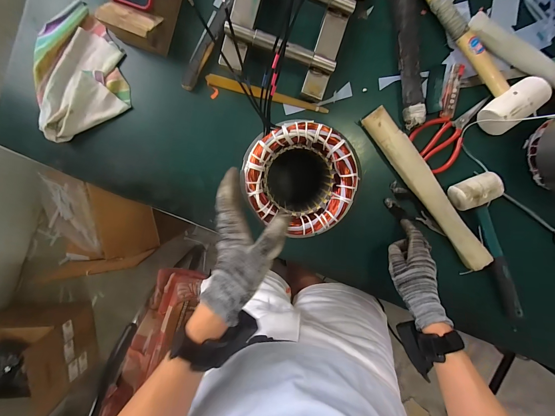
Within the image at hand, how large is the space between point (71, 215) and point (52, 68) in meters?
0.627

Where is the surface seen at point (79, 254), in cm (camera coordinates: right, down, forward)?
(-70.1, 16.4, 94.6)

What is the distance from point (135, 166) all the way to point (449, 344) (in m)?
0.559

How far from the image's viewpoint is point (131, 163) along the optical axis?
1.588 ft

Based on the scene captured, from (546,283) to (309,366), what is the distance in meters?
0.504

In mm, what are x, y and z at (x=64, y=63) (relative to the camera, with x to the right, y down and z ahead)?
(-352, -239, 442)

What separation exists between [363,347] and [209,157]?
416 mm

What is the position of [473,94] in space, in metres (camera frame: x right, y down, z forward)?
(0.338, -0.195, 0.462)

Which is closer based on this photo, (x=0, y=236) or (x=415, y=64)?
(x=415, y=64)

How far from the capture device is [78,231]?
91.9 centimetres

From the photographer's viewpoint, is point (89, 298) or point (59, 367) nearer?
point (59, 367)

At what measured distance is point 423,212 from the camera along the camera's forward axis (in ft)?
1.590

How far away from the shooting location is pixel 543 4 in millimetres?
439

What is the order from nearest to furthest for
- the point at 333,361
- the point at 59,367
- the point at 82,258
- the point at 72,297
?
the point at 333,361 → the point at 82,258 → the point at 59,367 → the point at 72,297

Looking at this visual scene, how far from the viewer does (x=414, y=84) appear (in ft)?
1.428

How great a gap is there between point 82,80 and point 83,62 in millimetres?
40

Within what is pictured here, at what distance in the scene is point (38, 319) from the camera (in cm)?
117.9

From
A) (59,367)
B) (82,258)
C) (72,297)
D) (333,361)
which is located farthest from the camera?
(72,297)

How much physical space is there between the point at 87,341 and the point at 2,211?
2.160 ft

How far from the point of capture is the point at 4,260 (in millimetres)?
1132

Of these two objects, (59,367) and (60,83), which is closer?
(60,83)

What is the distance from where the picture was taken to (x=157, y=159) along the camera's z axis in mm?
485

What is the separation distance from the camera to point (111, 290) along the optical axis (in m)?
1.278
